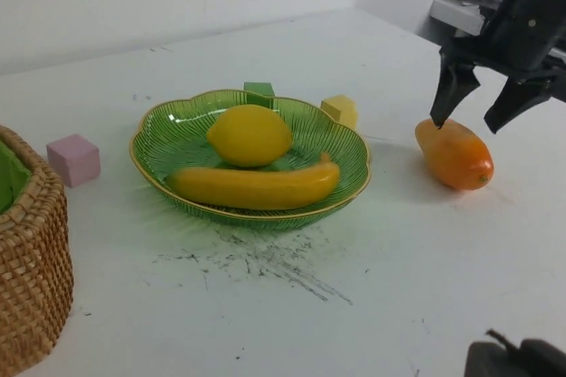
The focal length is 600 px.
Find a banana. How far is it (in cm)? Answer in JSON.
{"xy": [245, 189], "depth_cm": 56.6}
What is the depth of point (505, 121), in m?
0.649
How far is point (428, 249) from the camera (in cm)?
61.2
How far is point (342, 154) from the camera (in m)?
0.671
